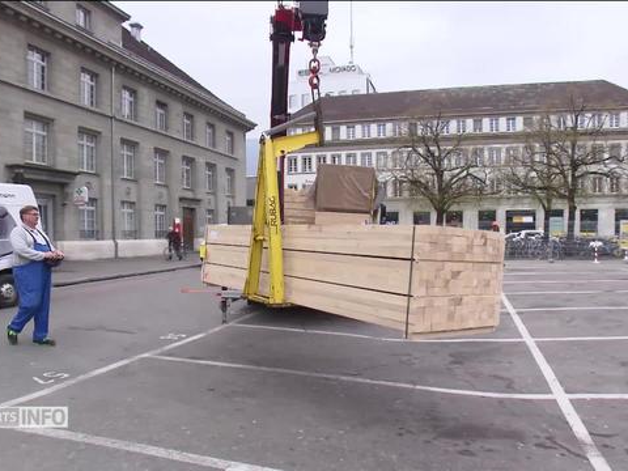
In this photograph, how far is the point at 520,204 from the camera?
66876 millimetres

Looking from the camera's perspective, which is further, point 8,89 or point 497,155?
point 497,155

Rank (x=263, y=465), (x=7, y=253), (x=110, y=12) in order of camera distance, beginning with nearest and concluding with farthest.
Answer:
(x=263, y=465), (x=7, y=253), (x=110, y=12)

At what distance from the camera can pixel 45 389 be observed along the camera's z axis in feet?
17.8

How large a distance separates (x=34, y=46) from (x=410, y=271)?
2551cm

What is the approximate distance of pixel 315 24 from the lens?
6895 mm

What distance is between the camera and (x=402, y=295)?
4.30m

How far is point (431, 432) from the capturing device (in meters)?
4.30

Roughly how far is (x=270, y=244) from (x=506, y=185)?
123 ft

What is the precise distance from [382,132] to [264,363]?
6720 cm

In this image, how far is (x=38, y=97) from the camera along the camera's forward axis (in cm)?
2433

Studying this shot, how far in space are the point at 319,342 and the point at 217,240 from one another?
2111 millimetres

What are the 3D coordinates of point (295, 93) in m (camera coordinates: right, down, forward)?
(-2.68, -20.33, 78.30)

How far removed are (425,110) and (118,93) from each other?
25.6 meters

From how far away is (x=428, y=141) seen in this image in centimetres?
4214

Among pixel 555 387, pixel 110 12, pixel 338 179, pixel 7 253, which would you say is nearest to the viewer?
pixel 555 387

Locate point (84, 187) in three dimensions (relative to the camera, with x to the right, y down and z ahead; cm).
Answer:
(-999, -208, 2421)

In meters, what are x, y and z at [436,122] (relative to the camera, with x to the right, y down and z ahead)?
(10.28, -9.50, 45.40)

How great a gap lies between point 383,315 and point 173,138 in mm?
32279

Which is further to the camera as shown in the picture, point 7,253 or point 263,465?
point 7,253

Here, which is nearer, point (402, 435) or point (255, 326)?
point (402, 435)

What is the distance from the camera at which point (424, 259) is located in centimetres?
425

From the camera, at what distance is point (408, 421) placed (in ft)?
14.9
